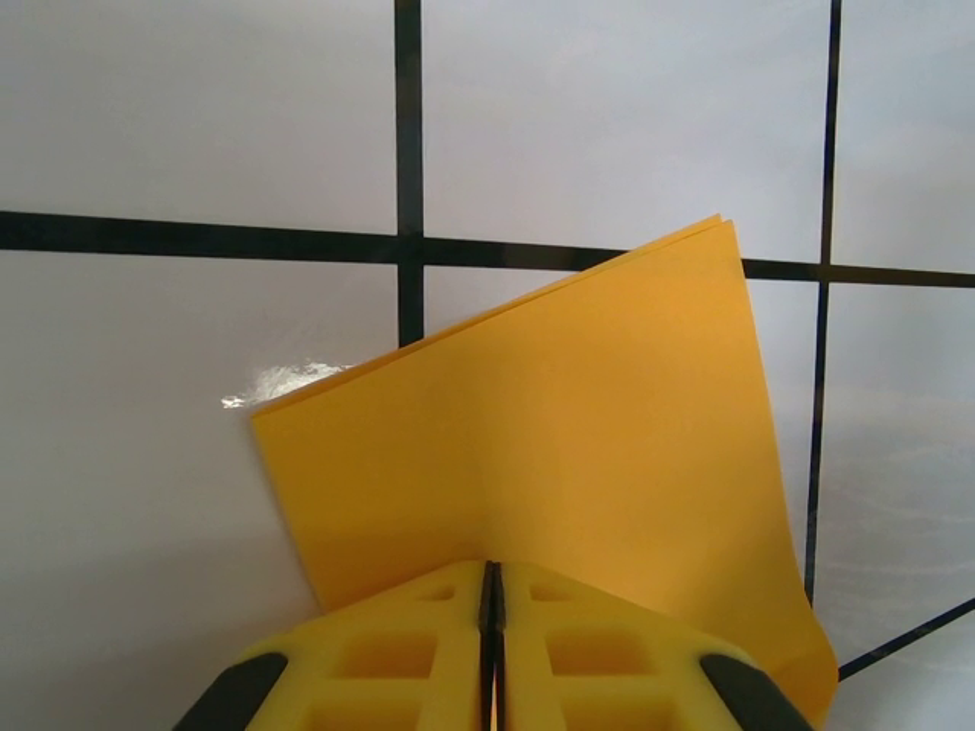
hand-cam up/down offset from the tool axis to the paper at pixel (564, 442): 16mm up
hand lateral shift for the paper at pixel (564, 442): 12mm to the right
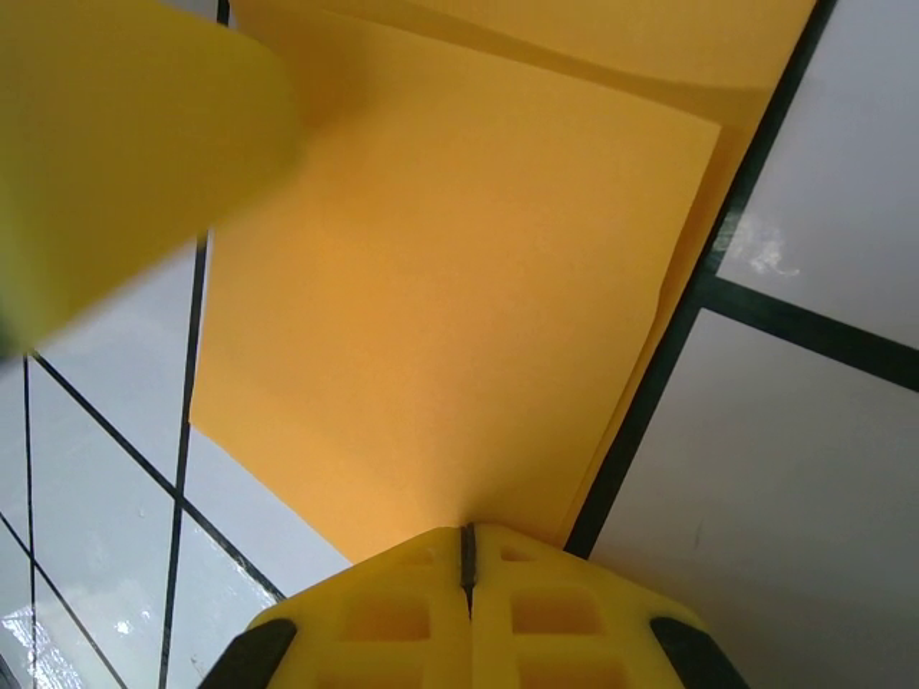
hand-cam up/down offset from the tool axis to the paper at pixel (460, 287): 42mm up
hand lateral shift for the paper at pixel (460, 287): 2mm to the left
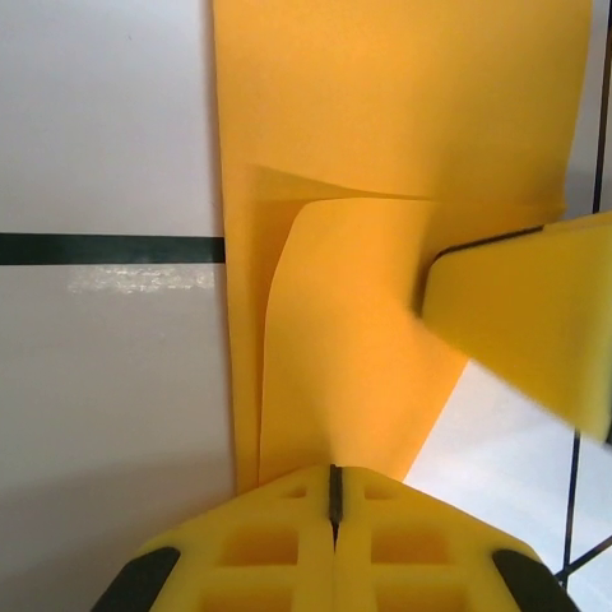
hand-cam up/down offset from the tool axis to the paper at pixel (394, 128): 60mm up
hand lateral shift for the paper at pixel (394, 128): 11mm to the right
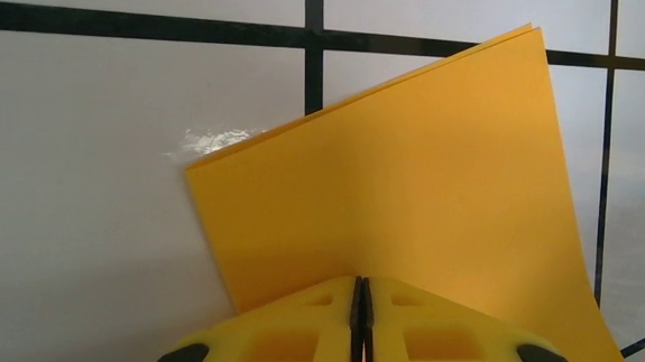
hand-cam up/down offset from the tool axis to the sheet at pixel (426, 177): 18mm up
hand lateral shift for the sheet at pixel (426, 177): 15mm to the right
